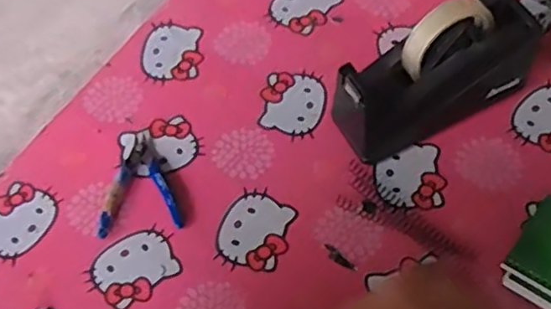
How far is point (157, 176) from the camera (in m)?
0.66
